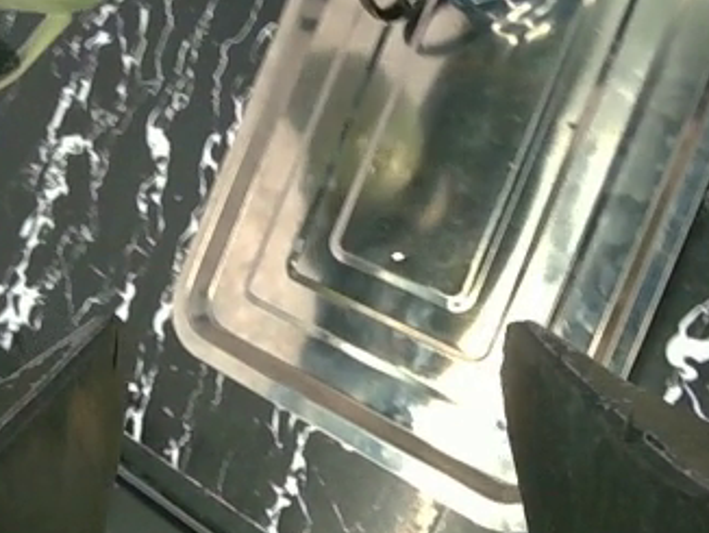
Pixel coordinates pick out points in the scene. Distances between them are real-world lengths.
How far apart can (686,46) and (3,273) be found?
47.0 cm

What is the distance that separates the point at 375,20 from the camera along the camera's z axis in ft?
1.582

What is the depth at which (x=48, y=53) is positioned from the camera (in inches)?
24.18

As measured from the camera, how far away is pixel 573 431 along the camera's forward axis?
0.351 feet

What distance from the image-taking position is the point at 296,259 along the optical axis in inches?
19.12

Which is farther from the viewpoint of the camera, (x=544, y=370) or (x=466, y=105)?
(x=466, y=105)

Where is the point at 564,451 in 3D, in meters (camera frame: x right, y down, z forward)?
(0.027, 0.024, 0.112)

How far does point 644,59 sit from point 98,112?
36.1 cm

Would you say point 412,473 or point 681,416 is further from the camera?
point 412,473

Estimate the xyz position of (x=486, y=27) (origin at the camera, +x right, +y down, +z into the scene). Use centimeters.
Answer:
(7.0, -12.7, 45.0)

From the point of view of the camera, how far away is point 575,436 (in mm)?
107

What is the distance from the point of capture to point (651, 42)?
40.7 centimetres

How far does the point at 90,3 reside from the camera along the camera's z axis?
407mm

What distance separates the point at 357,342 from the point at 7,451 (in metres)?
0.371

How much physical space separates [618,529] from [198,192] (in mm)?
460

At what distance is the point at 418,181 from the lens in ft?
1.494

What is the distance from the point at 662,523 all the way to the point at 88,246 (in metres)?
0.530

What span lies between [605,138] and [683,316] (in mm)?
92

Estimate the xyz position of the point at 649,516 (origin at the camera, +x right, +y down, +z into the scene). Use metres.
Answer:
(0.028, 0.024, 0.083)

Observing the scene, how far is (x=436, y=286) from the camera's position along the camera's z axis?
44.3 centimetres

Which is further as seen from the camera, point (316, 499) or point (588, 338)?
point (316, 499)

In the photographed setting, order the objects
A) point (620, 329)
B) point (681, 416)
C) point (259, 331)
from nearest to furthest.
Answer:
1. point (681, 416)
2. point (620, 329)
3. point (259, 331)

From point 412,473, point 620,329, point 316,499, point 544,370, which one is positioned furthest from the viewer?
point 316,499
